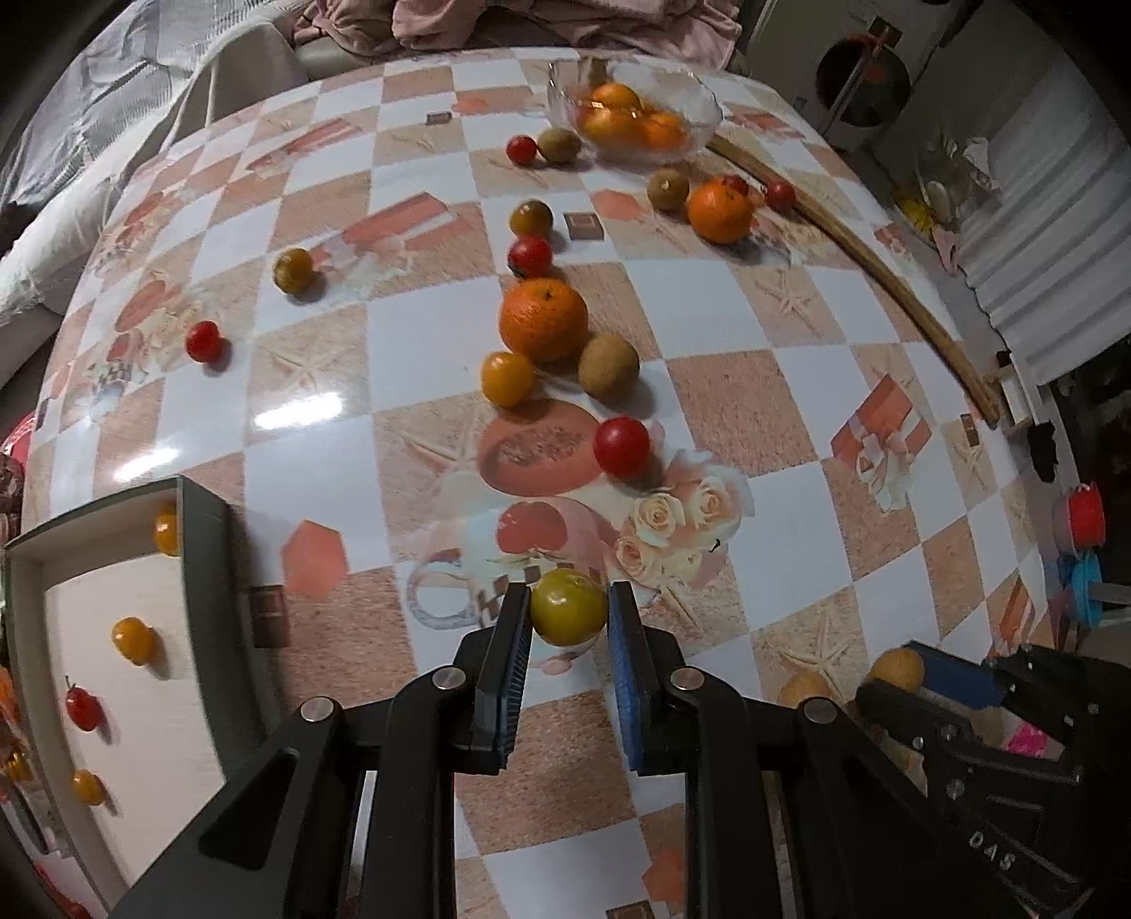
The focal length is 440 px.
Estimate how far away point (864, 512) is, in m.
0.189
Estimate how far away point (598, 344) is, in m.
0.167
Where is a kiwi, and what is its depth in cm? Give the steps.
Location: (610, 362)
Edge pixels: (586, 392), (627, 342)
Size in the image = √((627 − 586)² + (392 − 342)²) = 65 px
True size ≈ 2.6 cm
Depth = focal length × true size / size in the image = 440 × 2.6 / 65 = 17.6 cm
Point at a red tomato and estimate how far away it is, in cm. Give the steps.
Location: (622, 445)
Edge pixels: (622, 416), (622, 478)
Size in the image = 478 − 416 = 62 px
True size ≈ 2.3 cm
Depth = focal length × true size / size in the image = 440 × 2.3 / 62 = 16.3 cm
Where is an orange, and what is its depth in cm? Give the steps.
Location: (543, 317)
Edge pixels: (499, 320), (587, 320)
Size in the image = 587 − 499 = 88 px
True size ≈ 3.5 cm
Depth = focal length × true size / size in the image = 440 × 3.5 / 88 = 17.5 cm
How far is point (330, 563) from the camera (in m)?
0.151
